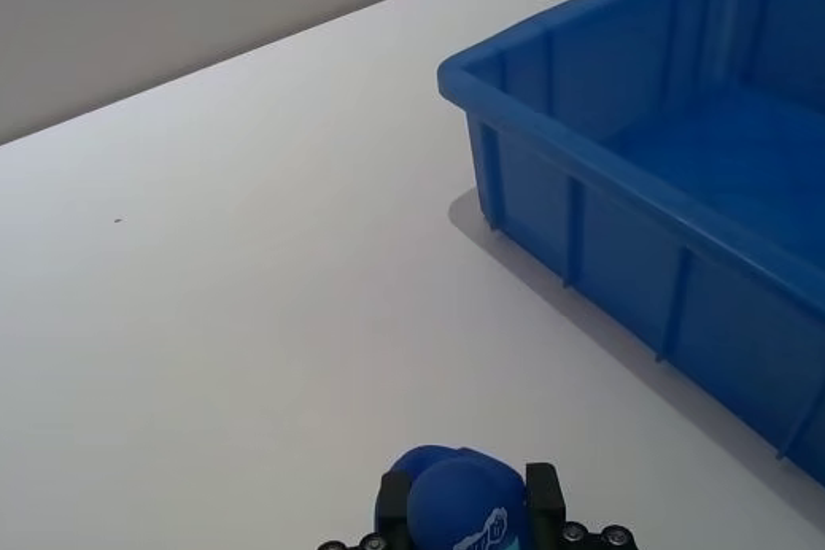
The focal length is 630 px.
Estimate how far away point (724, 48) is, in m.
0.311
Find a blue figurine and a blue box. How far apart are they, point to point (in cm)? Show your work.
Blue figurine: pixel (466, 498), depth ≈ 16.0 cm
Blue box: pixel (706, 139), depth ≈ 29.2 cm
Difference in the image plane ≈ 17.1 cm
Depth difference = 29.2 - 16.0 = 13.2 cm
Total distance = √(difference in the image plane² + depth difference²) = √(17.1² + 13.2²) = 21.6 cm
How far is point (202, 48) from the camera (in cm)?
43.7
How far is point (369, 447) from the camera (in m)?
0.213
